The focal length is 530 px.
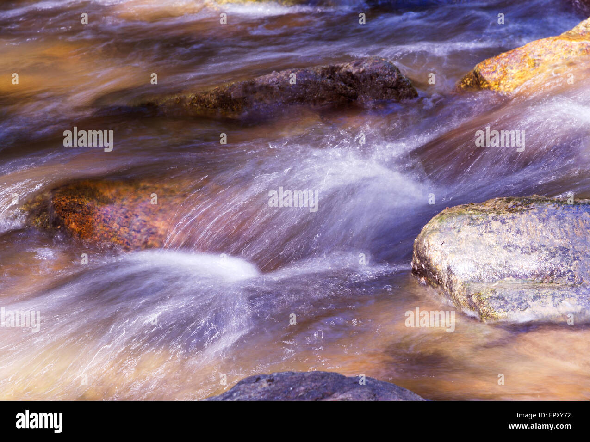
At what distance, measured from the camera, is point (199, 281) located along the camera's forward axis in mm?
5392

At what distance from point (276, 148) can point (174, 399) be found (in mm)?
4216

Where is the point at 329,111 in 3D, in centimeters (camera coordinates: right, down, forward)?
(52, -167, 812)

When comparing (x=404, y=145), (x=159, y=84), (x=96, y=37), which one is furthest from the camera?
(x=96, y=37)

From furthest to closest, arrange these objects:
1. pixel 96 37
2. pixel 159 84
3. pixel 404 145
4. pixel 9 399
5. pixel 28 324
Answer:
pixel 96 37 → pixel 159 84 → pixel 404 145 → pixel 28 324 → pixel 9 399

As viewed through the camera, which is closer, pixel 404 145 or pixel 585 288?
pixel 585 288

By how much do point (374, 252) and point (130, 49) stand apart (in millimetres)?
7869

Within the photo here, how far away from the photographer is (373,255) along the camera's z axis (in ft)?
18.6

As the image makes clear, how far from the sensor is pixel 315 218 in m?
6.21

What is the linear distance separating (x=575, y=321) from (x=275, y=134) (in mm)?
4829

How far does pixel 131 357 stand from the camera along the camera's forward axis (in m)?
4.38

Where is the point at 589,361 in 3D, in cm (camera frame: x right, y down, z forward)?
(202, 96, 367)

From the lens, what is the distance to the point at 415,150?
734 cm

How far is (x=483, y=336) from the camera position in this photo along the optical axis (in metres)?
4.06

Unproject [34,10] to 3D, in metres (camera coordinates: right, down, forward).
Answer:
(-6.60, -5.33, 13.50)

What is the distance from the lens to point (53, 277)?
557 cm

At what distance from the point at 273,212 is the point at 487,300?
111 inches

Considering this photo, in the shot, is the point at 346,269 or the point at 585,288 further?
the point at 346,269

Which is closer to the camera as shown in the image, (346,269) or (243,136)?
(346,269)

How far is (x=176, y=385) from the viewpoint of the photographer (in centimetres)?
401

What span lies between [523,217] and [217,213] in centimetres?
328

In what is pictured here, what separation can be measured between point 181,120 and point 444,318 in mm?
5346
